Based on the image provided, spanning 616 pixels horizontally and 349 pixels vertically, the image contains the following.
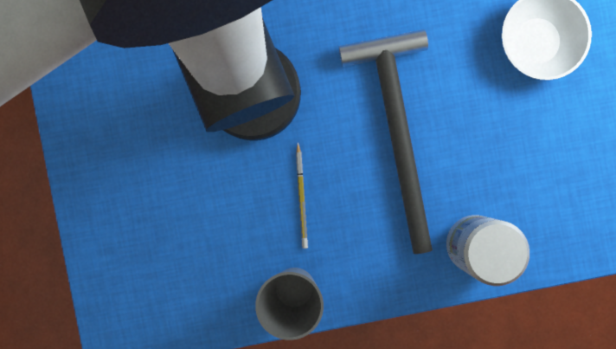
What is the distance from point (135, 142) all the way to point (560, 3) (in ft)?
1.86

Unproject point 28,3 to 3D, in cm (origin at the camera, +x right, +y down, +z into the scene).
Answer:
(-11.3, -6.9, 25.5)

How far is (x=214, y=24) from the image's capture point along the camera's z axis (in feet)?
0.96

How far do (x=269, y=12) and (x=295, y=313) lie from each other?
385 millimetres

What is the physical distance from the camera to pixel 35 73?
0.969ft

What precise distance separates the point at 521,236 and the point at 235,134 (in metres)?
0.36

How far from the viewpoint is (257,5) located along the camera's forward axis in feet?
0.95

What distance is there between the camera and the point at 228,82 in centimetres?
50.4

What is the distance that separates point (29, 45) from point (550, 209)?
0.69 m

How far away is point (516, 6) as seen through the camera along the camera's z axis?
2.486 feet

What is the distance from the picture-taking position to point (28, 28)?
10.44 inches

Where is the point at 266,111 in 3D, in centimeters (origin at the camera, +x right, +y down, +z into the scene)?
(-4.3, -6.4, 63.1)

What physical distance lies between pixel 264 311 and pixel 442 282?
0.788ft

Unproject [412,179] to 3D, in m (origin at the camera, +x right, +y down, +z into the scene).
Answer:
(0.131, 0.007, 0.772)

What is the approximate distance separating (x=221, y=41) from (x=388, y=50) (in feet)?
1.41

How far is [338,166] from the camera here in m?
0.80

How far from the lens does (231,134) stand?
30.40 inches

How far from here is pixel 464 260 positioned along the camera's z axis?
0.69 m
